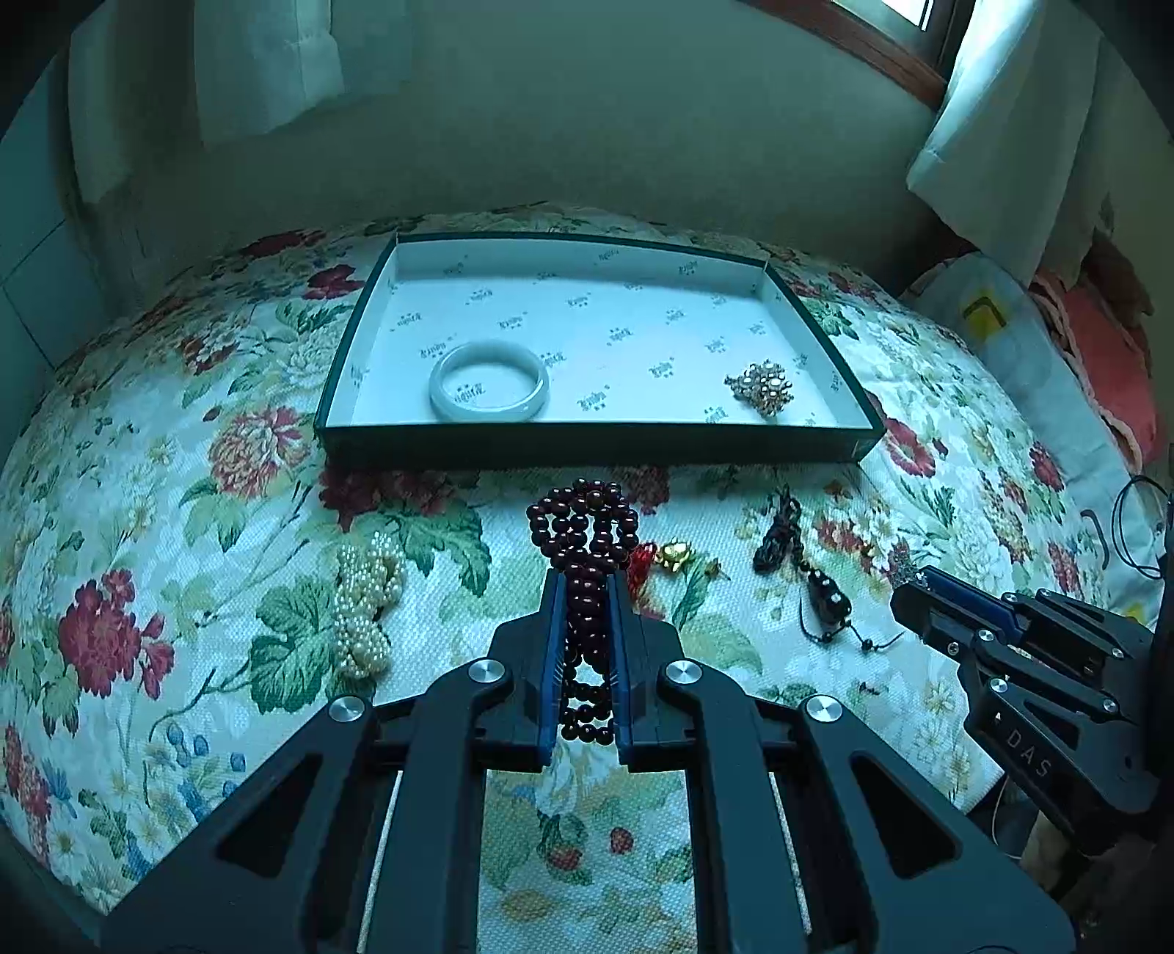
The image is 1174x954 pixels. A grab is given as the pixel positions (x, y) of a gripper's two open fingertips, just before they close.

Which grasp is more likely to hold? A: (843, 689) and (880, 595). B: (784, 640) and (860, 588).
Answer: B

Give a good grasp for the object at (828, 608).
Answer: [[799, 610], [842, 586]]

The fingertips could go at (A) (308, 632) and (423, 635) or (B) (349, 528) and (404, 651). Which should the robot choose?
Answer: A

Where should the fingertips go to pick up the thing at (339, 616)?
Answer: [[310, 593], [432, 616]]

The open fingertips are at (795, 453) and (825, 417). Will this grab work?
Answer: No

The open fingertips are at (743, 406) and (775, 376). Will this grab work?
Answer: Yes

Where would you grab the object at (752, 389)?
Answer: [[762, 357], [778, 438]]

